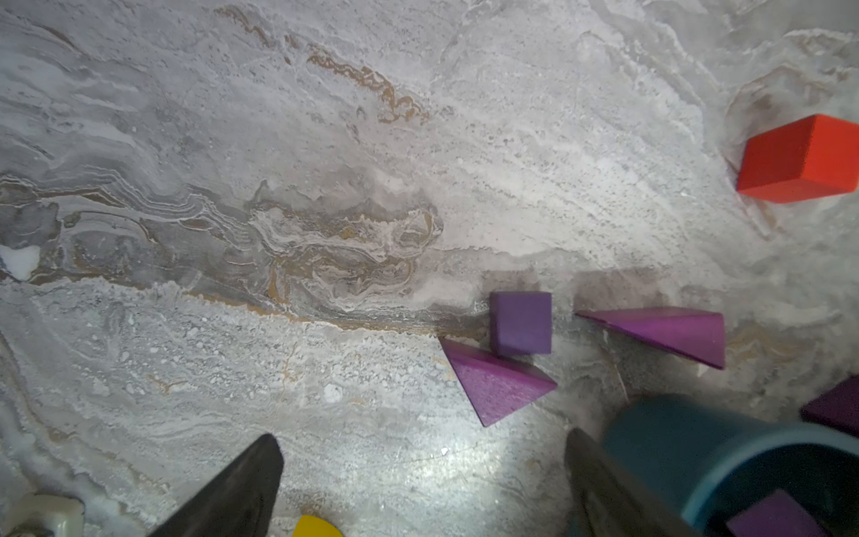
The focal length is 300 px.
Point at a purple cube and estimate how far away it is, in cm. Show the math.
Location: (520, 310)
Endpoints: (520, 292), (521, 354)
Span in the image = √((521 - 520)² + (354 - 292)²) = 62 px
True span ≈ 3.0 cm
Distance = focal length × true span / span in the image = 300 × 3.0 / 62 = 14.5 cm
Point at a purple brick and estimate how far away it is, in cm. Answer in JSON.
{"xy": [502, 385], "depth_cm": 14.0}
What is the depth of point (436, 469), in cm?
16.9
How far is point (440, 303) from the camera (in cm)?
16.7
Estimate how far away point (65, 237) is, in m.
0.159
